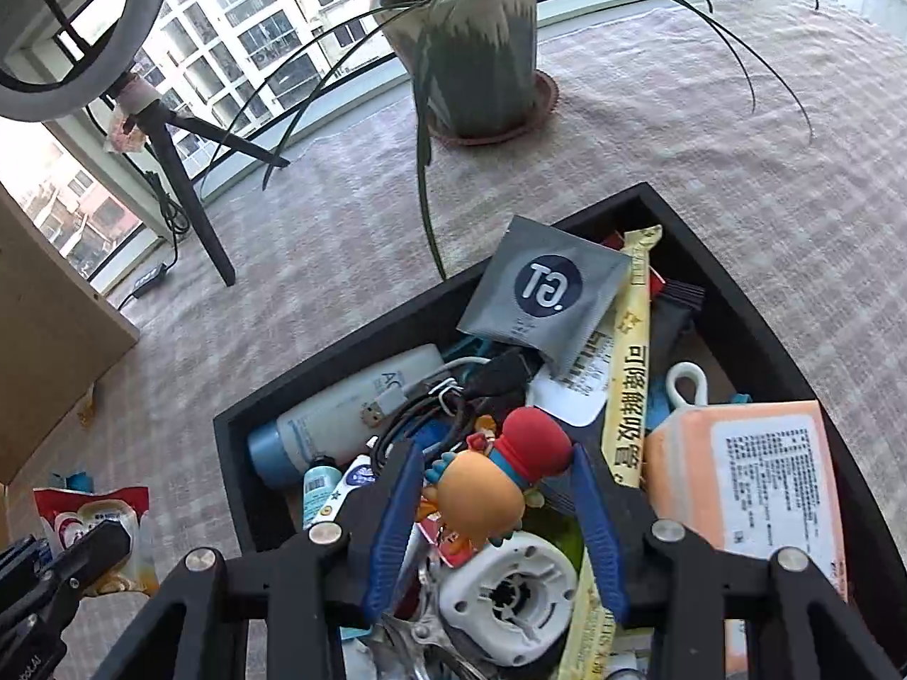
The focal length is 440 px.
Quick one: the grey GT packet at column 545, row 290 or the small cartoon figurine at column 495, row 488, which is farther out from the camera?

the grey GT packet

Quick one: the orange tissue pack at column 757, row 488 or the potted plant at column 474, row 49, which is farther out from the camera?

the potted plant

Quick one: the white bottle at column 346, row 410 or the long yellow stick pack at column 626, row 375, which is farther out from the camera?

the white bottle

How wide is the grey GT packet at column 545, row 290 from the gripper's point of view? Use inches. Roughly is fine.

about 3 inches

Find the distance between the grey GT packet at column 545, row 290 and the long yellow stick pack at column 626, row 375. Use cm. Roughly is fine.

about 6 centimetres

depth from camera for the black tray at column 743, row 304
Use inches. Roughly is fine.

about 8 inches

